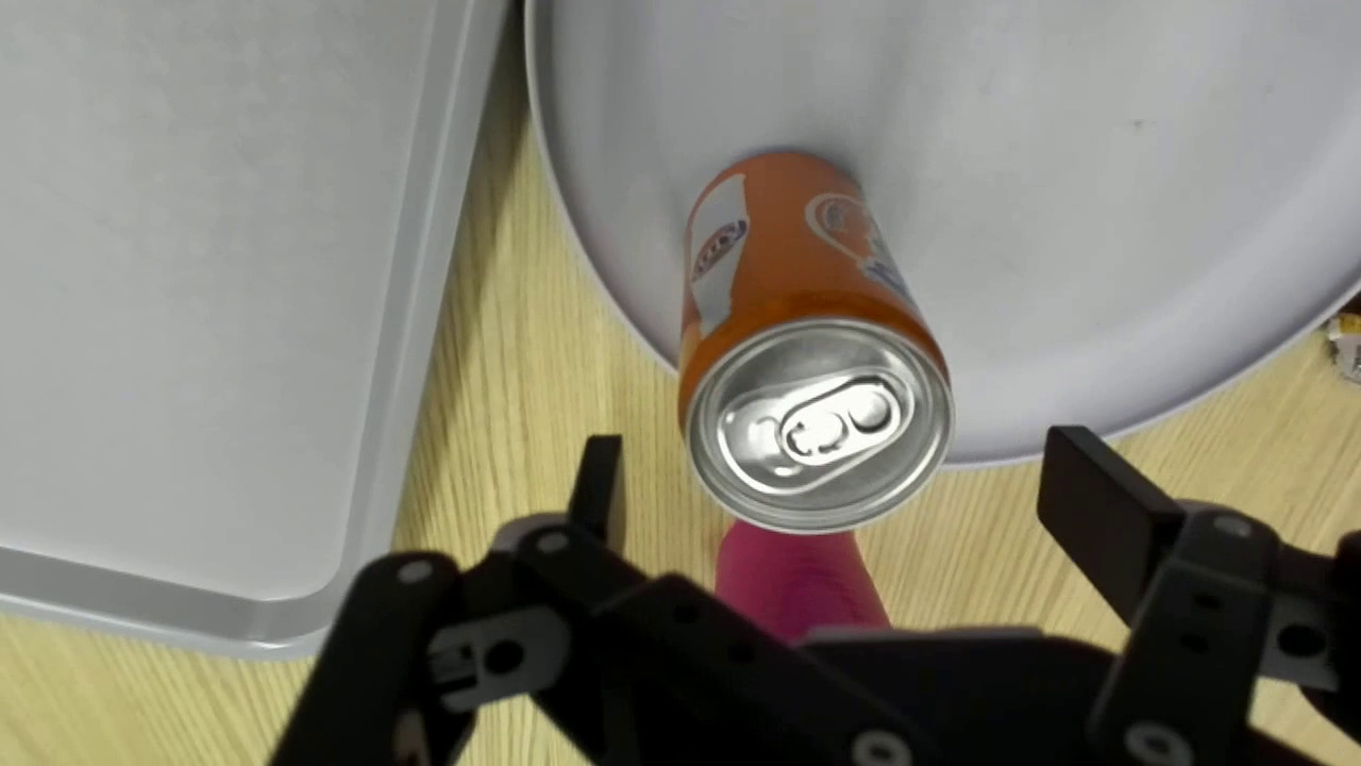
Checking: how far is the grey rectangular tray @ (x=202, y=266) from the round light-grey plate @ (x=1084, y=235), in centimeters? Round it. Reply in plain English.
I'd say 28 centimeters.

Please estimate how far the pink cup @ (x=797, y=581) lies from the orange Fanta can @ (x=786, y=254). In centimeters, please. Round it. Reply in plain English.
~14 centimeters

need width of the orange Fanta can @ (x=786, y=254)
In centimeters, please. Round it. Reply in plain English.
roughly 5 centimeters

